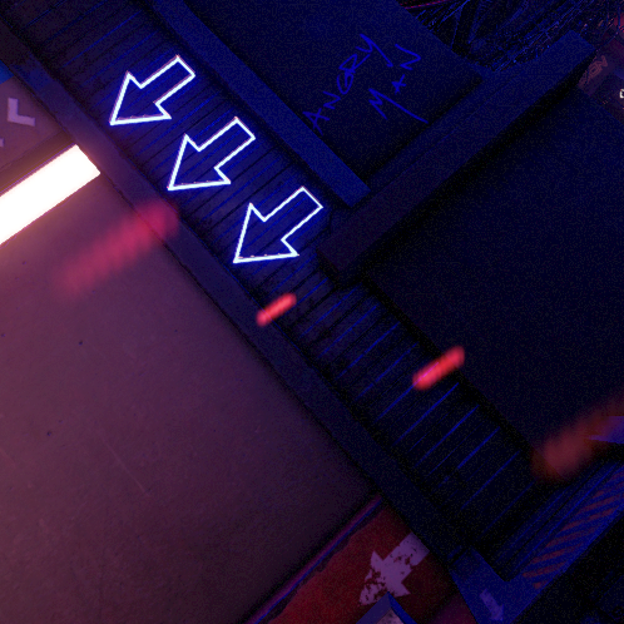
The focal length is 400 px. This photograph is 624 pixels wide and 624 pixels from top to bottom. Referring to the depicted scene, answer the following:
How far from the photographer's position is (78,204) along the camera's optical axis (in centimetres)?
655

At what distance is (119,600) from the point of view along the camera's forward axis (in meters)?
5.03

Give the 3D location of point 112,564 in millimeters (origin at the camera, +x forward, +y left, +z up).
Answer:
(5167, 2522, -3230)

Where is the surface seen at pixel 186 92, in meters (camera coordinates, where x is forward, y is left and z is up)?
(6.28, 1.81, 3.21)

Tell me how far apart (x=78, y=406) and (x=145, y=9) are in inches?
234

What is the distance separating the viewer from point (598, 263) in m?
4.66

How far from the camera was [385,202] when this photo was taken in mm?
4833

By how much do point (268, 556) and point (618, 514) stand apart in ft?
13.1

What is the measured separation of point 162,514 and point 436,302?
14.7 ft

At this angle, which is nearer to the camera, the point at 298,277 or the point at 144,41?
the point at 298,277

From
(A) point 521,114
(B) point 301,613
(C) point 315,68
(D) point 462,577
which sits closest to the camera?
(D) point 462,577

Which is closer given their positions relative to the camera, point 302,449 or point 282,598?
point 282,598

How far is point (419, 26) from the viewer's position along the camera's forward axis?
6.23 metres

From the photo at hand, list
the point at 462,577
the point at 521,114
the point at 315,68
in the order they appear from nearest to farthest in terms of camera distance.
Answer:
the point at 462,577 → the point at 521,114 → the point at 315,68

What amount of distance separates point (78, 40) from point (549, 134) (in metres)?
6.85

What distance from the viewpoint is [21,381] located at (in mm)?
5918

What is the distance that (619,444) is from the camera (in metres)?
3.60

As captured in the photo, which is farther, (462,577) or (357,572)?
(357,572)

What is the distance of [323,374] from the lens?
5056mm

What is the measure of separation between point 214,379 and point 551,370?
4365mm

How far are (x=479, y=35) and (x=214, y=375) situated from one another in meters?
23.5

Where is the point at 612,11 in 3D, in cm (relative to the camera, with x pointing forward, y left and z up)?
(2906, -2222, 2206)

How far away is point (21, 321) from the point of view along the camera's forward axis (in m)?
6.16
